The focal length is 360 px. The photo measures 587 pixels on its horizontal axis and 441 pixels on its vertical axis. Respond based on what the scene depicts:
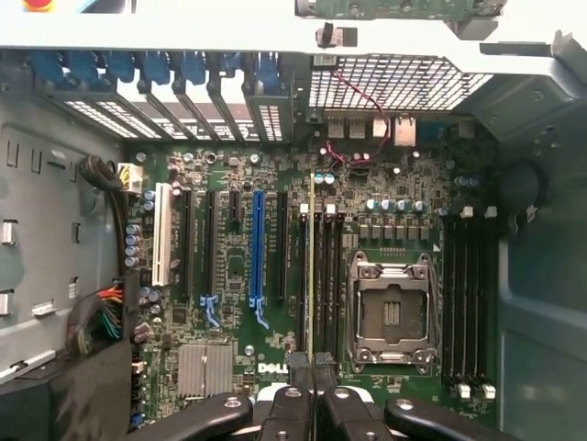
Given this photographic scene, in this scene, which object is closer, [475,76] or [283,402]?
[283,402]

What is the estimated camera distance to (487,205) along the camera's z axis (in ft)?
1.024

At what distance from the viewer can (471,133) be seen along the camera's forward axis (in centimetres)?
29.4

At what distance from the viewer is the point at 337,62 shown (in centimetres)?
18.2

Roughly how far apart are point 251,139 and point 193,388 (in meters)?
0.215

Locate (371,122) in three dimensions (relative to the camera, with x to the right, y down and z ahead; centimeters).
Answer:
(6.5, -8.4, 29.6)

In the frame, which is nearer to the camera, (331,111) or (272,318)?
(331,111)

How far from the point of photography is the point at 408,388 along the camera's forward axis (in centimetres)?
30.8

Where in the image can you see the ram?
(312, 276)

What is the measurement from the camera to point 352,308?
0.309m

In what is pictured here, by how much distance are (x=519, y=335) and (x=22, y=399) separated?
33.2cm

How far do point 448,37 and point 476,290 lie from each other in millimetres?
218

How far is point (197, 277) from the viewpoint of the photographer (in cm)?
31.3

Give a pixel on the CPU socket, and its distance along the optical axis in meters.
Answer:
[393, 310], 0.309 meters

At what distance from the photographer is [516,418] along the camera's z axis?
281 millimetres

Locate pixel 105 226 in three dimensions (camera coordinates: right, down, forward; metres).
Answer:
(-0.155, 0.001, 0.296)

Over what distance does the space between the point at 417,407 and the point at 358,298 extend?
0.699 feet

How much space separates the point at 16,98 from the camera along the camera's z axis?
0.647 feet

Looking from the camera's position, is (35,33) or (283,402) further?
(35,33)
